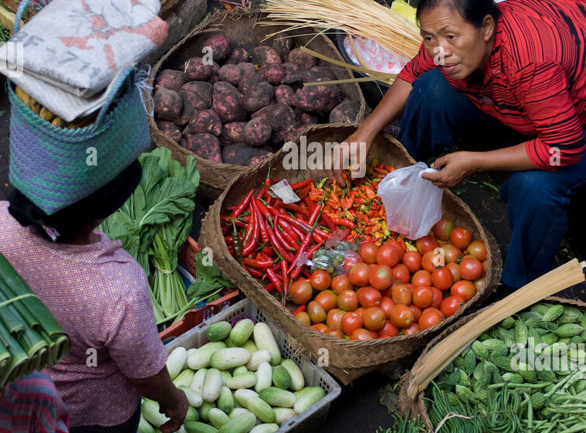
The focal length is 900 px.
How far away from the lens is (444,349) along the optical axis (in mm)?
3342

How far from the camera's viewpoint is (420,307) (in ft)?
11.7

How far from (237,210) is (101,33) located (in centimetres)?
197

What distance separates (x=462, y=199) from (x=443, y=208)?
52 cm

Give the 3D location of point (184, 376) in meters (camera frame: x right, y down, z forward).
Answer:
(-0.41, 0.61, 3.48)

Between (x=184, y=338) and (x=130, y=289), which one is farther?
(x=184, y=338)

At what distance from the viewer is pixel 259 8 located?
4.46 meters

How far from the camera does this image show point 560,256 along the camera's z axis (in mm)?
4107

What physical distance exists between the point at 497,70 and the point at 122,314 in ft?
6.12

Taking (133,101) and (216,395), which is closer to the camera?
(133,101)

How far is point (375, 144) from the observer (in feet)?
13.1

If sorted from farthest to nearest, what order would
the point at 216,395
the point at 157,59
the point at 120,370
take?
the point at 157,59 → the point at 216,395 → the point at 120,370

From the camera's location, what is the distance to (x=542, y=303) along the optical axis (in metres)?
3.54

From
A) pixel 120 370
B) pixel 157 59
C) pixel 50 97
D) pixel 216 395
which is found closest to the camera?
pixel 50 97

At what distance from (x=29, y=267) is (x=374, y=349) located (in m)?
1.59

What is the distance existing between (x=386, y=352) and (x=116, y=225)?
1194 mm

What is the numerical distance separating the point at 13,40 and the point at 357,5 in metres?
2.75

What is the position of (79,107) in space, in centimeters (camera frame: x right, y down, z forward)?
(-44, -22, 187)

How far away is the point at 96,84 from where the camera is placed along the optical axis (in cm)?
184

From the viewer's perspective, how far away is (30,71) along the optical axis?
188 cm

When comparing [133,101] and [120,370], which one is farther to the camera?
[120,370]

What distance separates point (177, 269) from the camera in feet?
12.8

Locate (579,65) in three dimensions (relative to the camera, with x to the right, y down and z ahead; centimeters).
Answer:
(110, -58, 341)
